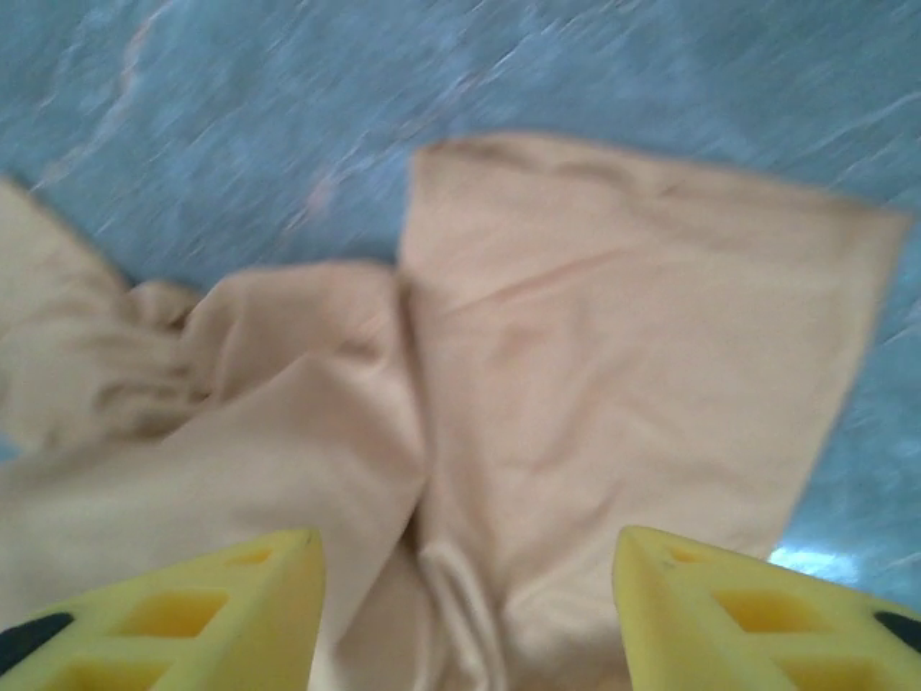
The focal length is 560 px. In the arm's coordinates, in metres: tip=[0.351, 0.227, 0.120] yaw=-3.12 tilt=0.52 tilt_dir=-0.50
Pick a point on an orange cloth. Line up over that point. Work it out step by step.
Orange cloth: at (609, 339)
Going straight down, the gripper lands at: (607, 393)
Offset right in the image ~ 0.000 m
Offset up in the image ~ 0.018 m
Image right, in the arm's axes = (cos(yaw), sin(yaw)) = (cos(-3.12), sin(-3.12)) = (-1.000, -0.022)
Image up, in the arm's axes = (-sin(yaw), cos(yaw)) = (0.022, -1.000)
Move = offset right * image right + offset up * image up = 0.000 * (-1.000, -0.022) + 0.018 * (0.022, -1.000) = (0.000, -0.018) m
New position = tip + move = (0.351, 0.227) + (0.000, -0.018) = (0.351, 0.209) m
Distance to move = sqrt(0.000**2 + (-0.018)**2) = 0.018 m
Lined up before the move (within 0.02 m)? 0.018 < 0.02, so yes
